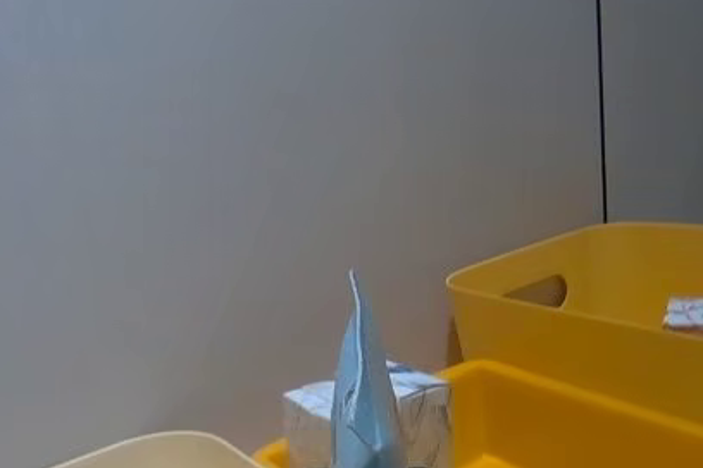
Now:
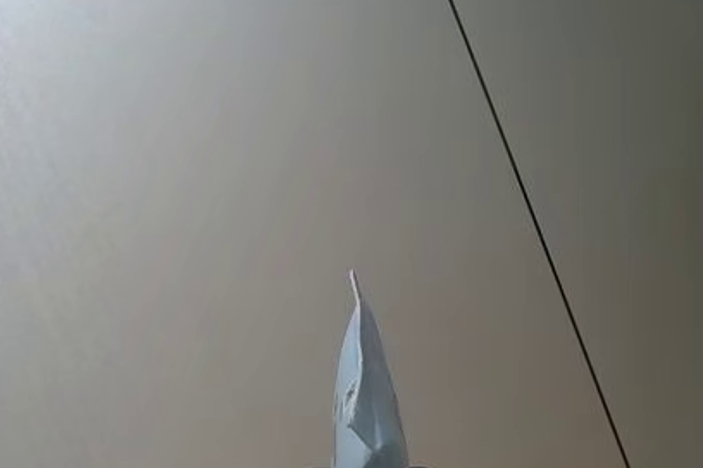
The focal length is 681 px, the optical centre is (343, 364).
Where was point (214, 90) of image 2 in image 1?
out of view
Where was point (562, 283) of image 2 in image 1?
out of view
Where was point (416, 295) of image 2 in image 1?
out of view
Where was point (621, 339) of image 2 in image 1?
[641, 28]
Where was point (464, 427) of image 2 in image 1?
[448, 55]
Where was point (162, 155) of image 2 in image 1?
out of view
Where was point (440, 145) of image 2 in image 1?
out of view
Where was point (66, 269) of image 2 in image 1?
out of view
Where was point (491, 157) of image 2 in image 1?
out of view
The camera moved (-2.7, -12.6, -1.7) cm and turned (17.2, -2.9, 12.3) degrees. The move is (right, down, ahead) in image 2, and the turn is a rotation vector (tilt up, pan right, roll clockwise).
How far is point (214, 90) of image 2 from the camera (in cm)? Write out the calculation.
Same point in image 1: out of view, so can't triangulate
Depth ~ 44.4 cm
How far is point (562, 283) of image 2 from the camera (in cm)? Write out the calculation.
Same point in image 1: out of view, so can't triangulate
Depth ~ 57.9 cm
